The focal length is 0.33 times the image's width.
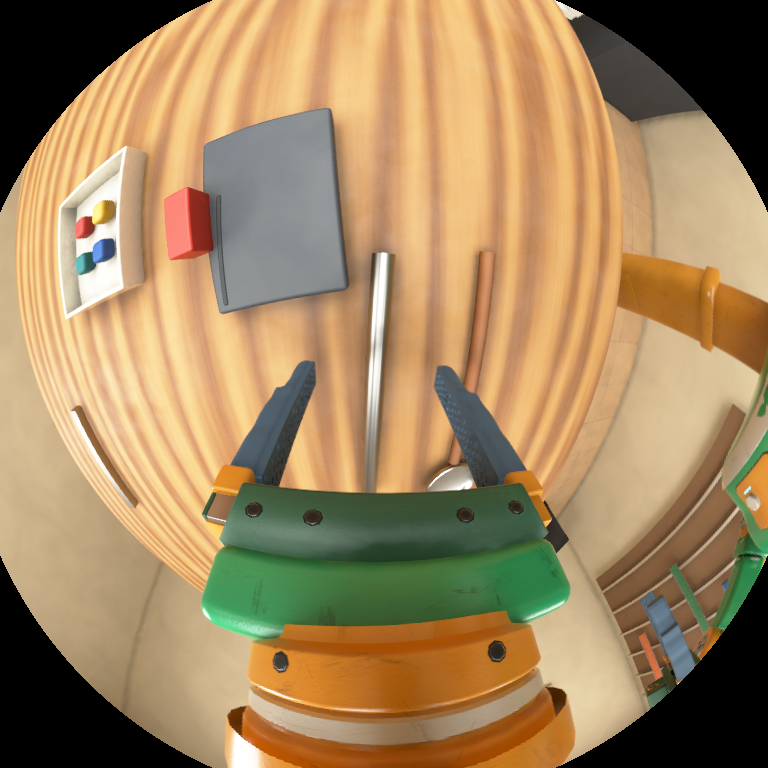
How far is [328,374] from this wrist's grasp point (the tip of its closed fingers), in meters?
0.044

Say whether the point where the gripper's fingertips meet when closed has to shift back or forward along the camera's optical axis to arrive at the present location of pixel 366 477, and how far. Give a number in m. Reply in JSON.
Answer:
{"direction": "forward", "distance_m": 0.056}

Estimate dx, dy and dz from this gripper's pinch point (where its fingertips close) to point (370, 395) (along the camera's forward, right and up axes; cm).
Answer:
(1.8, -0.5, -1.5)

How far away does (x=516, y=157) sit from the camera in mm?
121

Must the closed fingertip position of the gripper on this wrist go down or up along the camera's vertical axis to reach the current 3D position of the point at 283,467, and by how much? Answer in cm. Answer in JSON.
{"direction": "down", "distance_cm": 4.1}

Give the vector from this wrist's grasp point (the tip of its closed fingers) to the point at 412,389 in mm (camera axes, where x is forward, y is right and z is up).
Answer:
(36, 28, -11)

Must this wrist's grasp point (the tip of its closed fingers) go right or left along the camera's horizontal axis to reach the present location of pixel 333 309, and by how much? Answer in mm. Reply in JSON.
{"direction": "left", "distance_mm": 30}

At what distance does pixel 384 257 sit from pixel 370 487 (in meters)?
0.198

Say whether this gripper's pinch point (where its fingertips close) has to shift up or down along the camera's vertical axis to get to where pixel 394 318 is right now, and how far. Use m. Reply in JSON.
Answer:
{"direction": "up", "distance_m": 0.040}

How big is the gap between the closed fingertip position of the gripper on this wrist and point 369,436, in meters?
0.060

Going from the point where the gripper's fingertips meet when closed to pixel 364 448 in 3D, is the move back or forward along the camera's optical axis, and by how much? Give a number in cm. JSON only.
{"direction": "forward", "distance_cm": 4.3}

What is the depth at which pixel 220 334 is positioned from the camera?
0.167 m

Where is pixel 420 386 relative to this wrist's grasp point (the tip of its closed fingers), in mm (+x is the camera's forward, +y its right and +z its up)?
(35, 35, -8)

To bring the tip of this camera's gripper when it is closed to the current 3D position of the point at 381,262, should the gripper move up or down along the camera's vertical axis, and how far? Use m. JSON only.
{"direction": "up", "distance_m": 0.068}

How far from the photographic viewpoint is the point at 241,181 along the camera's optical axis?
10.3 centimetres

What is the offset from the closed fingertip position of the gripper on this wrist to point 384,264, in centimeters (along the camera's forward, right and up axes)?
(-2.4, 0.6, 6.7)

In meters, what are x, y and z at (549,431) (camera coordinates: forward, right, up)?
(0.246, 0.191, -0.055)

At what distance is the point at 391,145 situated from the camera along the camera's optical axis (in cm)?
11.8
